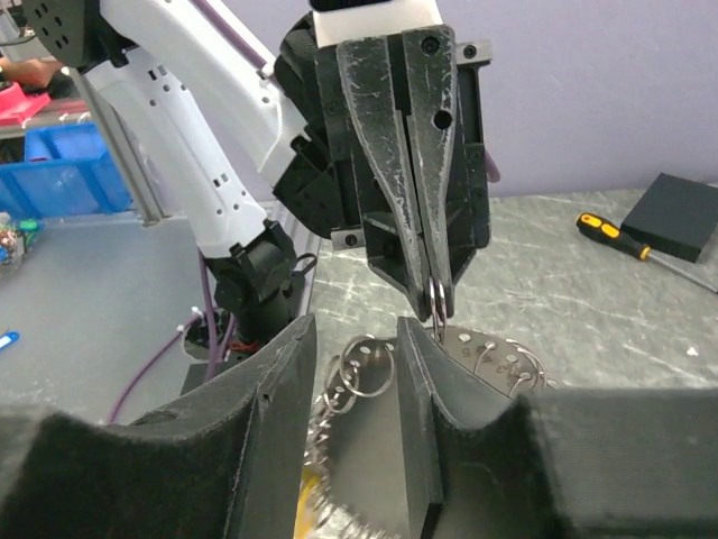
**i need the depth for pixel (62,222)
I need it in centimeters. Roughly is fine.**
86

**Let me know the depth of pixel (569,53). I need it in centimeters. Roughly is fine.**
64

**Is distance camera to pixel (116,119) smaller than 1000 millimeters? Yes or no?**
Yes.

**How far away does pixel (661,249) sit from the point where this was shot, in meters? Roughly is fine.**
0.63

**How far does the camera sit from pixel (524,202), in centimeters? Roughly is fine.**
75

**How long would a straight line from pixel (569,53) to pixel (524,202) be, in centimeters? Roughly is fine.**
22

